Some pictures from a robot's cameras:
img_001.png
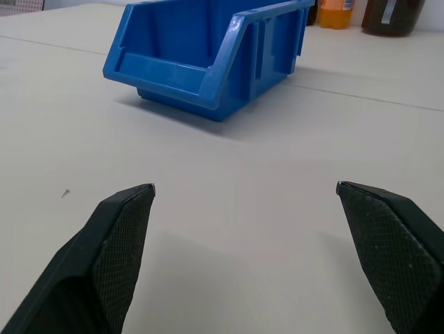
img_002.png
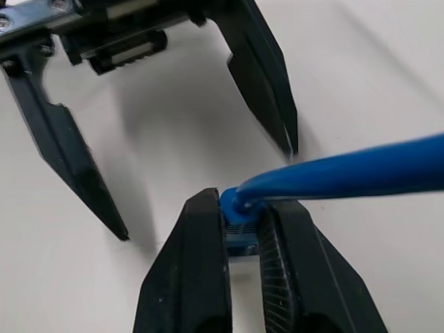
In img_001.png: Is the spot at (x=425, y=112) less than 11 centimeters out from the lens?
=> no
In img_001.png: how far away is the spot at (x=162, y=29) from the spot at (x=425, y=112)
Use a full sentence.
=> The distance separating the spot at (x=425, y=112) and the spot at (x=162, y=29) is roughly 26.6 centimeters.
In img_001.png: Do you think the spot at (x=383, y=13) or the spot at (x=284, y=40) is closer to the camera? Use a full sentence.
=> Of the two, the spot at (x=383, y=13) and the spot at (x=284, y=40), the one nearest the camera is the spot at (x=284, y=40).
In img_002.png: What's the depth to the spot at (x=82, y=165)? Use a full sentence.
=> The spot at (x=82, y=165) is at a depth of 12.8 centimeters.
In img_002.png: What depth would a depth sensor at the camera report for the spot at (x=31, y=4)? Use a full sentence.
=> The camera's distance to the spot at (x=31, y=4) comes out to 12.5 centimeters.
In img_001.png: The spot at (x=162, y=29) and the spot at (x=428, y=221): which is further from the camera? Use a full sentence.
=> Between the spot at (x=162, y=29) and the spot at (x=428, y=221), the greater distance from the camera belongs to the spot at (x=162, y=29).
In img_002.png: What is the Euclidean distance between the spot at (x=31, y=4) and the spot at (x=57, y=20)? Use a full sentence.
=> The straight-line distance between the spot at (x=31, y=4) and the spot at (x=57, y=20) is 1.0 centimeters.
